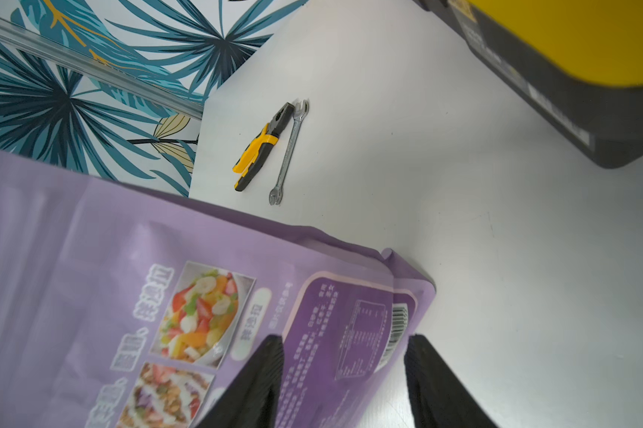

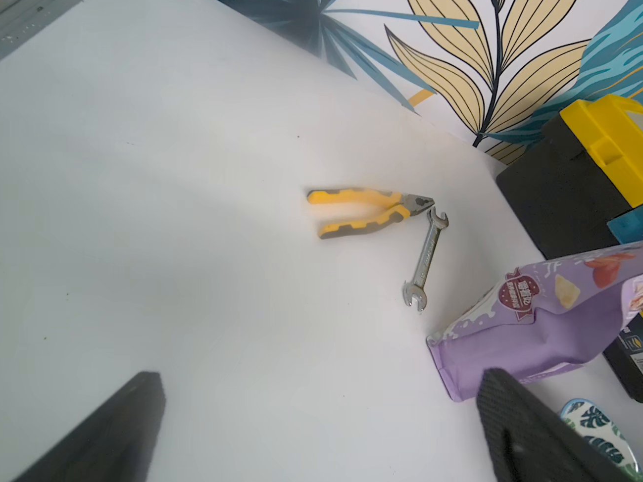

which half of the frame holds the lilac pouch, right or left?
right
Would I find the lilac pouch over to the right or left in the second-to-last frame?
left
